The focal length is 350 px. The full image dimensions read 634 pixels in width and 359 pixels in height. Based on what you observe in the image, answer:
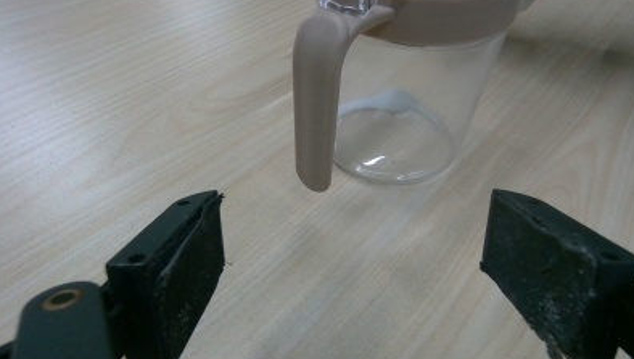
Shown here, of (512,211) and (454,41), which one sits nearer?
(512,211)

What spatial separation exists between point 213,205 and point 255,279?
61 mm

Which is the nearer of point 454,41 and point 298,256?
point 454,41

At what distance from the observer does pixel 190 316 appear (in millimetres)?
79

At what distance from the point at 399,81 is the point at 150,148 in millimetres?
142

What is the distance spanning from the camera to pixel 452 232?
156 millimetres

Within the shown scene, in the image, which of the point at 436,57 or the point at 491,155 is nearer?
the point at 436,57

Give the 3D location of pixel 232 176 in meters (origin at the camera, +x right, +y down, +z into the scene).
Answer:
(-0.044, -0.002, 0.182)

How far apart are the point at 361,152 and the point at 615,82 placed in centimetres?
20.9

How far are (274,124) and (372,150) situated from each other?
7.2 cm

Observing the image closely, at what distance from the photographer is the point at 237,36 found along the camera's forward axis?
287mm

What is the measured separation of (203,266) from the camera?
8.6cm

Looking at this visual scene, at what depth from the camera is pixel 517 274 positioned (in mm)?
78

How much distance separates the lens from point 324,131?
0.408 feet

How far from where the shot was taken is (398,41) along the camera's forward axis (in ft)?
0.389

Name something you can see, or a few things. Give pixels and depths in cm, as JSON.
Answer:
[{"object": "jar", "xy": [404, 95], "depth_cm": 13.9}, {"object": "beige latch", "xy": [316, 103], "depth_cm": 11.7}]

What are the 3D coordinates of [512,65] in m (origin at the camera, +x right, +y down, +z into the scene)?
(0.145, -0.085, 0.255)

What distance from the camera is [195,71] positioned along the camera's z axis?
0.251m
